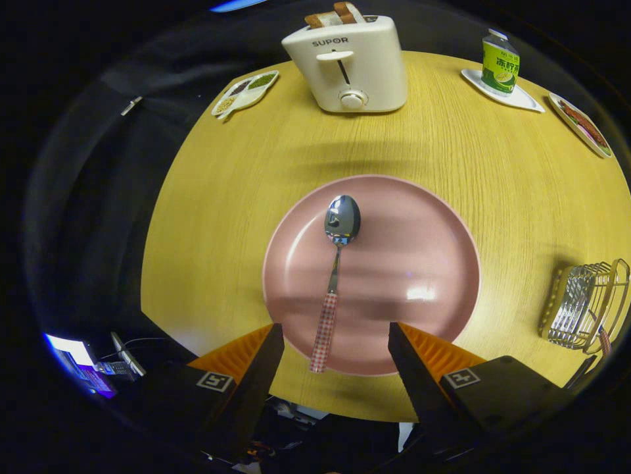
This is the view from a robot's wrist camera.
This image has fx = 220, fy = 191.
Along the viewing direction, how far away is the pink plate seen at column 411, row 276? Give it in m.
about 0.180 metres

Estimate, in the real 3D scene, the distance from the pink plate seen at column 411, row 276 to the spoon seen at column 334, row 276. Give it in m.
about 0.072 metres

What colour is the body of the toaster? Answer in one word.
White

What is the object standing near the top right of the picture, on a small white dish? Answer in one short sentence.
It is a bottle with a green label.

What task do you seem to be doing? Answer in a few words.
Picking up or placing a spoon

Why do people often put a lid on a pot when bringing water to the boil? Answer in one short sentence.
The lid traps heat, so the water boils sooner.

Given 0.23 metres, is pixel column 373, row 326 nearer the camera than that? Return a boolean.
true

